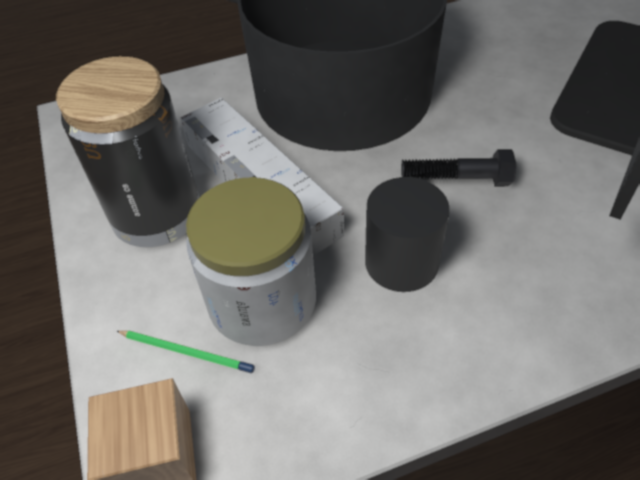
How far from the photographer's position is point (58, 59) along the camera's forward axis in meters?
2.018

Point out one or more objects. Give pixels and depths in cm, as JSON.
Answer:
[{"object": "box", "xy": [260, 158], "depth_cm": 54.7}]

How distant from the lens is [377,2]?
676 mm

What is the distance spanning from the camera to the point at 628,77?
0.645 m

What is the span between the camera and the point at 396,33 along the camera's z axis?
0.689 m

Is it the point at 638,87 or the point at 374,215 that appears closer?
the point at 374,215

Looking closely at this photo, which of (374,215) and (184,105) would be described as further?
(184,105)

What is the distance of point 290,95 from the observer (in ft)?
1.862

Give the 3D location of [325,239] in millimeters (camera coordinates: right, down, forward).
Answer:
(5, 0, 519)

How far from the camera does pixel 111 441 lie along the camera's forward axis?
1.215 ft

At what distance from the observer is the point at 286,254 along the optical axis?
1.312 ft

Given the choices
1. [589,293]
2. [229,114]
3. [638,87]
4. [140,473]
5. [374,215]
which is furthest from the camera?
[638,87]

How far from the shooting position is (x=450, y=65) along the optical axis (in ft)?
2.258

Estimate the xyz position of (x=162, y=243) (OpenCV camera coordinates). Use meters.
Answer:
(-0.138, 0.003, 0.529)

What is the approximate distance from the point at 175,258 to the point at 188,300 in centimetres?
4.8

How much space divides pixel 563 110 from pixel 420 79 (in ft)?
0.523

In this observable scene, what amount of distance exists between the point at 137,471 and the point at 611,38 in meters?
0.665

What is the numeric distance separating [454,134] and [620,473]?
837mm
